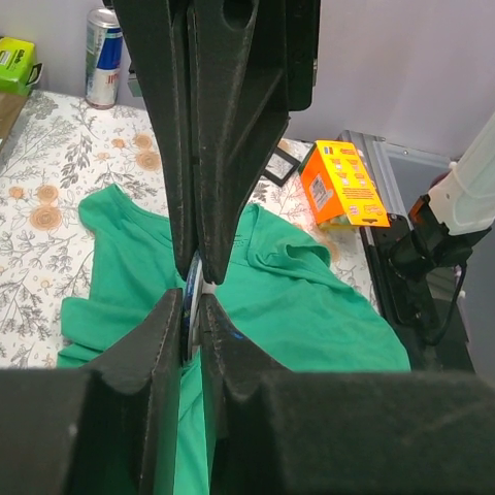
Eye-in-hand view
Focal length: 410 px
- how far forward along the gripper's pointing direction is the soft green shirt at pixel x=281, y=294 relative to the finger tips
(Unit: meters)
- The along-axis distance from the fingertips to the soft green shirt at pixel x=281, y=294 works out to 0.212m.
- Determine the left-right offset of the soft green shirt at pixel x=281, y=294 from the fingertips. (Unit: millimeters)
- Seen from the wrist camera, the soft green shirt at pixel x=281, y=294 is offset from the fingertips by 113mm to the right.
